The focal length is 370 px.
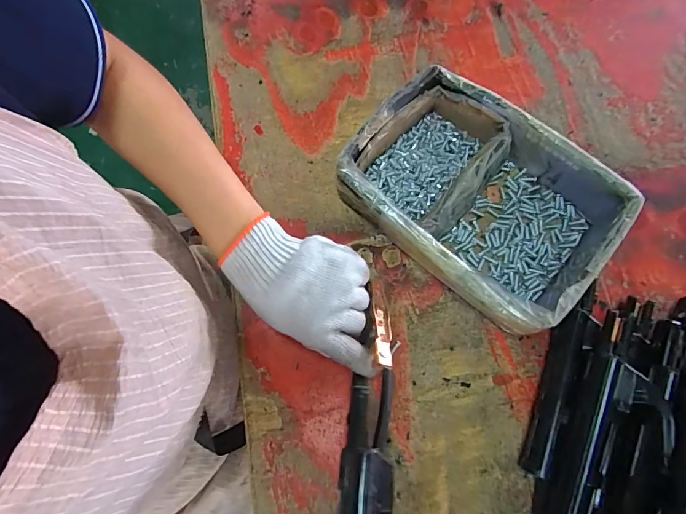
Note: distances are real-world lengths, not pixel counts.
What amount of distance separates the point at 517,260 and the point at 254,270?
270 mm

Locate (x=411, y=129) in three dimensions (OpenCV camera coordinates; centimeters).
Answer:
(7.8, -14.5, 42.0)

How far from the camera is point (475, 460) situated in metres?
0.341

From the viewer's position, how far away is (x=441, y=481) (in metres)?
0.335

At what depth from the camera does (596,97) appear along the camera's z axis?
45.0cm

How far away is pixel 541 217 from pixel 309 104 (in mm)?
300

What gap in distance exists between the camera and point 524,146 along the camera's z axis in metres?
0.395

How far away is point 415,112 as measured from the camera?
40.0cm

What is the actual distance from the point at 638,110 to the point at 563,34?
0.138 meters

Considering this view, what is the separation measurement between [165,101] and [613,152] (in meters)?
0.475

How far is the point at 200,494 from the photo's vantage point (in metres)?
0.394

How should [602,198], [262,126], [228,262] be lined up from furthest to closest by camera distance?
[262,126] → [602,198] → [228,262]

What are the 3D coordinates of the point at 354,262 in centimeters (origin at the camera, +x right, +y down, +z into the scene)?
(1.0, 0.5, 31.7)

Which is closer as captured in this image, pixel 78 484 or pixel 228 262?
pixel 78 484

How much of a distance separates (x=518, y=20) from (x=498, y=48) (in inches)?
2.28

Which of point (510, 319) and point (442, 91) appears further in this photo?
point (442, 91)

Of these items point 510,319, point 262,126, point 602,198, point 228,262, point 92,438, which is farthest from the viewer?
point 262,126

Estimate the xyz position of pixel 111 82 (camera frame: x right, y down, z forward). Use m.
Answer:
(-0.179, -0.136, 0.286)

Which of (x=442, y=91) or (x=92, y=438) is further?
(x=442, y=91)

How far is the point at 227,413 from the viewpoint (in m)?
0.381

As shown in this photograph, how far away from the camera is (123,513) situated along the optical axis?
0.235m

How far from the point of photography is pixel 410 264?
0.396 metres

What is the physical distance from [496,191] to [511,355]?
0.178 meters
